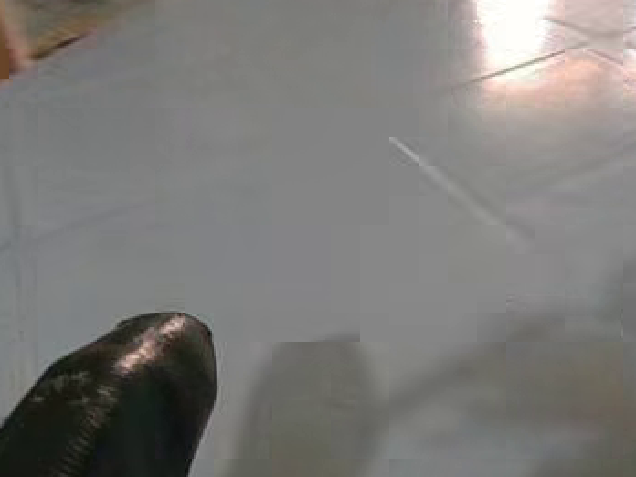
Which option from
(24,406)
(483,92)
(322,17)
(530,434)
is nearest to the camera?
(24,406)

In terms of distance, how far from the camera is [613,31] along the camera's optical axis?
30.9cm

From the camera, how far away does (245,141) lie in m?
0.251

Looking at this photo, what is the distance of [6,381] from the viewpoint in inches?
6.32

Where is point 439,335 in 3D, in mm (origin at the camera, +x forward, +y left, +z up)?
(156, -26, -21)

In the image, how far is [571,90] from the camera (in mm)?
260

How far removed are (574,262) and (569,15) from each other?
20.1cm

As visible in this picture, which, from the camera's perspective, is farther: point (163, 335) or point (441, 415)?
point (441, 415)

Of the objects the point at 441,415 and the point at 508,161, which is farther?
the point at 508,161

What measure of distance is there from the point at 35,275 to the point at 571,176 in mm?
146

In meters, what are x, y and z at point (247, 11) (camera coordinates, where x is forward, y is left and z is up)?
(0.387, 0.034, 0.112)

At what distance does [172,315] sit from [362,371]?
5.6 cm

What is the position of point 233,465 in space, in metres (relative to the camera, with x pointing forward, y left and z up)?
(0.132, 0.015, -0.041)

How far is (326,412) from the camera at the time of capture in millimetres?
141

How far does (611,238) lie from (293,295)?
80 millimetres

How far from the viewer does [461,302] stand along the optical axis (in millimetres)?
164

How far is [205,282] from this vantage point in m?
0.183

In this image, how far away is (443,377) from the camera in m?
0.145

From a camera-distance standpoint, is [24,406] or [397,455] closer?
[24,406]

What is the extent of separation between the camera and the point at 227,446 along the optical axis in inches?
5.35

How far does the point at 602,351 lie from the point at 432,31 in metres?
0.221

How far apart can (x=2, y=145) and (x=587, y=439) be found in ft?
0.725

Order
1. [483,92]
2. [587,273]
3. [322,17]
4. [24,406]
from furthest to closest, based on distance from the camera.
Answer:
[322,17] → [483,92] → [587,273] → [24,406]
